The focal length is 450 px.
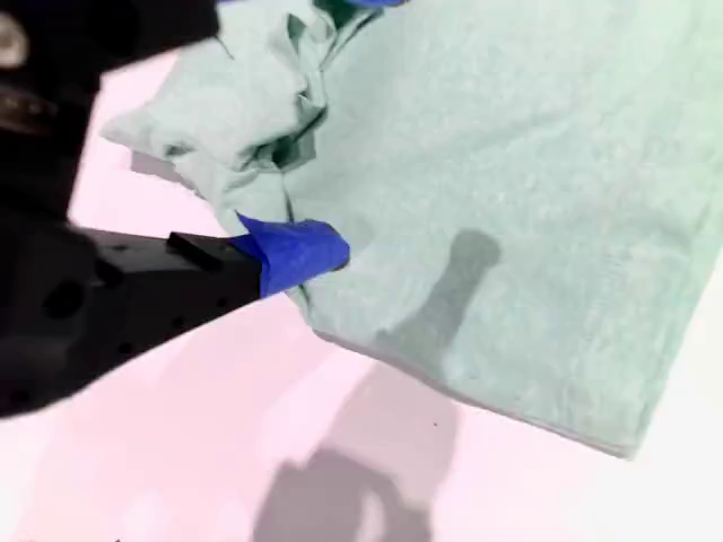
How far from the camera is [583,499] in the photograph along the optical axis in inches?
3.68

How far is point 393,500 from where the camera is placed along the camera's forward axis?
0.381ft

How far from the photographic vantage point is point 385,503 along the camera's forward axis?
117mm

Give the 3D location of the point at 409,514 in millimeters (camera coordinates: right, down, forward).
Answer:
(11, 60, 113)

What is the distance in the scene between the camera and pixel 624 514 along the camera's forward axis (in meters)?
0.089

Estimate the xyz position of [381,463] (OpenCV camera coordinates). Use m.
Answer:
(0.004, 0.051, 0.121)

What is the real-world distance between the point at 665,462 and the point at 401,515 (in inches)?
2.43

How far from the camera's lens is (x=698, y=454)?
85 millimetres

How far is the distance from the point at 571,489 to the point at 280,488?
0.084m

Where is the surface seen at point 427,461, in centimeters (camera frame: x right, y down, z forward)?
(1.6, 4.8, 11.4)

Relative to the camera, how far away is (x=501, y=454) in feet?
0.345

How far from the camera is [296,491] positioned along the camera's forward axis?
133 millimetres

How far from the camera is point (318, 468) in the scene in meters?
0.131

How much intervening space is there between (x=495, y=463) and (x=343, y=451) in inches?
1.74

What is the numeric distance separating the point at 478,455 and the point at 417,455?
1.6 cm

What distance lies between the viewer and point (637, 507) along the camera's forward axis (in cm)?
8.8
